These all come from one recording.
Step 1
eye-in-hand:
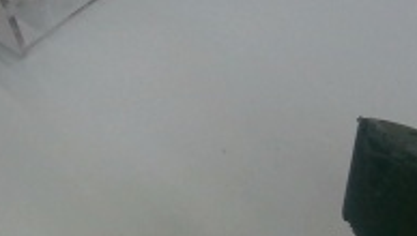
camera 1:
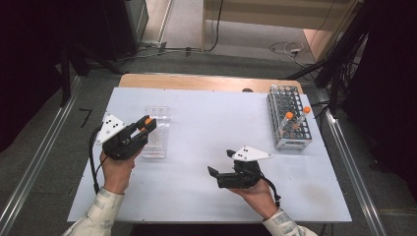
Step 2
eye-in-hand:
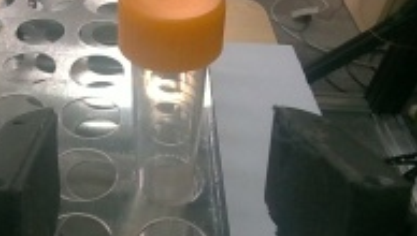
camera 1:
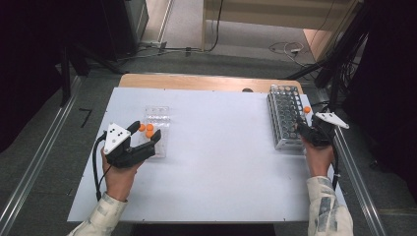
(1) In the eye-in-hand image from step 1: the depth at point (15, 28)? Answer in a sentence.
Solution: The range from the camera to point (15, 28) is 24.4 centimetres.
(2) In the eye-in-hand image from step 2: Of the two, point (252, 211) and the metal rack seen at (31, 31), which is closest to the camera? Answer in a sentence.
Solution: When point (252, 211) and the metal rack seen at (31, 31) are compared by distance to the camera, the closer is the metal rack seen at (31, 31).
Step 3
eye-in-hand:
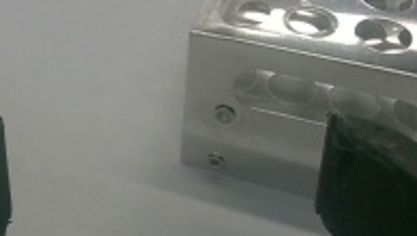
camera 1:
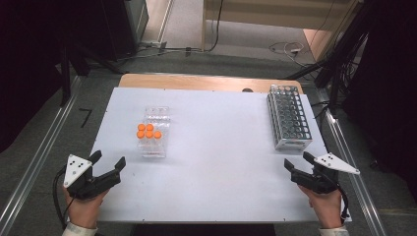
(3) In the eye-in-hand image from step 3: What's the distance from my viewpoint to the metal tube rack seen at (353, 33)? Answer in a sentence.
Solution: The camera sees the metal tube rack seen at (353, 33) at a depth of 17.0 centimetres.
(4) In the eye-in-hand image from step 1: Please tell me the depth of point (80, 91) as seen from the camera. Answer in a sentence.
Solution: Seen from the camera, point (80, 91) lies at a depth of 23.8 centimetres.
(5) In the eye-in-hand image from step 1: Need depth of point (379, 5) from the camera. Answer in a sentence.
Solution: Point (379, 5) has a depth from the camera of 28.2 centimetres.
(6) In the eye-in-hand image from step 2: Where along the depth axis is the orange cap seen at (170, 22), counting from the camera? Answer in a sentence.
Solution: The camera is separated from the orange cap seen at (170, 22) by 8.6 centimetres.
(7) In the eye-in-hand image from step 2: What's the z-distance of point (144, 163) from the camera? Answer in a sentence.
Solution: From where the picture was taken, point (144, 163) is about 11.5 centimetres away.
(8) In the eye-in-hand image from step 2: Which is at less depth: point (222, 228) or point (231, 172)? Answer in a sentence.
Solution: The nearer to the camera, of point (222, 228) and point (231, 172), is point (222, 228).
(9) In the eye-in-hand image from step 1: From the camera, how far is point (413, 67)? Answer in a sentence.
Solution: The distance between the lens and point (413, 67) is 24.9 centimetres.
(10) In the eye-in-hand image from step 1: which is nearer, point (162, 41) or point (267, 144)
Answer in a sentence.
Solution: Of point (162, 41) and point (267, 144), the lower depth value goes to point (267, 144).
